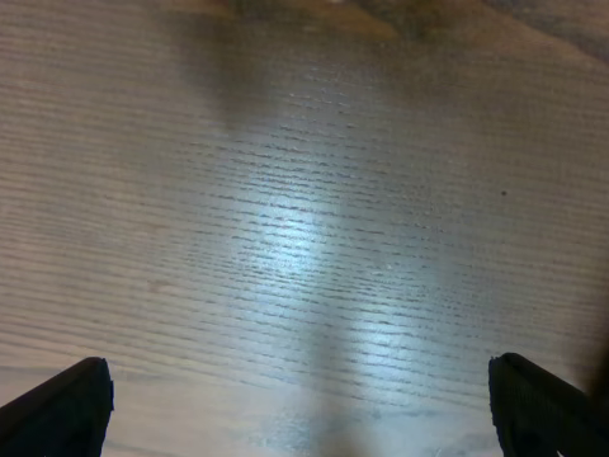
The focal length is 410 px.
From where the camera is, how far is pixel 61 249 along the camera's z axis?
19.8cm

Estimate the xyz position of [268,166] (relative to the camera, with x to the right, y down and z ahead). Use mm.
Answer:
(-15, -26, 175)

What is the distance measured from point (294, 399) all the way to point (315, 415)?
17 millimetres

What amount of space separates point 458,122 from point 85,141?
0.155 m

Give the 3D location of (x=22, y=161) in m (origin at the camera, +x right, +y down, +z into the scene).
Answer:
(-0.124, -0.029, 0.181)

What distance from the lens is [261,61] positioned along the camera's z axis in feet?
0.518

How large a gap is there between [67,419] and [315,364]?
0.497 feet

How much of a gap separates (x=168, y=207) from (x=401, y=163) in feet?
0.341

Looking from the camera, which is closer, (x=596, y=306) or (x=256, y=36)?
(x=256, y=36)

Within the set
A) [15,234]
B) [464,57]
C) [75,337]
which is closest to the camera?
[464,57]

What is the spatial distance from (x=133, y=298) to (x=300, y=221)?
0.095 m

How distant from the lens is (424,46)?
15.2 centimetres

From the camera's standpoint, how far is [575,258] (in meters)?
0.181

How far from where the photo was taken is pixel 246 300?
0.665 ft

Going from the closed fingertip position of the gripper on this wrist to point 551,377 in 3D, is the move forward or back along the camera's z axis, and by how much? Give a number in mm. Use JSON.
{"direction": "back", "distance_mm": 18}

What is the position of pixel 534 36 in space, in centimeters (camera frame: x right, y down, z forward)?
(8.4, -7.0, 14.8)

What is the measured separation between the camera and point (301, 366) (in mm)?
217

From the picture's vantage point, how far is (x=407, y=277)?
7.53 inches

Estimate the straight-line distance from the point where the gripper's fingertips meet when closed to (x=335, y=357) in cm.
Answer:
12.4

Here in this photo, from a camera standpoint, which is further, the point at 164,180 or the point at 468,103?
the point at 164,180

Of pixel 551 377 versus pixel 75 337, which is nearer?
pixel 551 377

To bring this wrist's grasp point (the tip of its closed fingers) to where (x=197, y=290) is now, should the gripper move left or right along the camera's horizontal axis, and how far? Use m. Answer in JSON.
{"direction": "left", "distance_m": 0.053}

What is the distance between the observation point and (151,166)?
0.178 m

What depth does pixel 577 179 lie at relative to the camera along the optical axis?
0.167m

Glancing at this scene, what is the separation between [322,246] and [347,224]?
16 mm

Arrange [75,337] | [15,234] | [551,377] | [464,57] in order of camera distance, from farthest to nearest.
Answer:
1. [75,337]
2. [15,234]
3. [464,57]
4. [551,377]

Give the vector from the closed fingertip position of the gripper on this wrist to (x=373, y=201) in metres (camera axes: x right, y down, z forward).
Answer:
(0.029, -0.046, 0.082)
